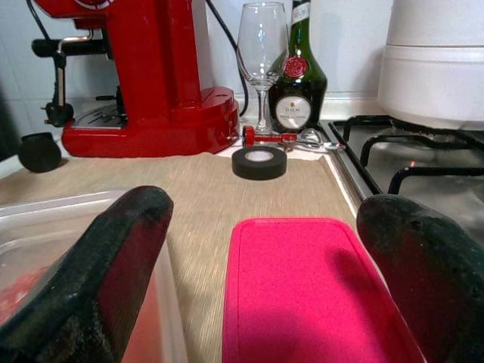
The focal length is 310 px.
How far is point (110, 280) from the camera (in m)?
0.061
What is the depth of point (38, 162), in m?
0.392
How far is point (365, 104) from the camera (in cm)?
56.9
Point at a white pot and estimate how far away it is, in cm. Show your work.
Pixel: (431, 86)
Opposite edges: (430, 126), (432, 48)
Size in the image = √((432 − 430)² + (126 − 48)²) = 78 px
True size ≈ 9.3 cm
Depth = focal length × true size / size in the image = 310 × 9.3 / 78 = 37.0 cm
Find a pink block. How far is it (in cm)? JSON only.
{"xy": [308, 299], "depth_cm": 11.8}
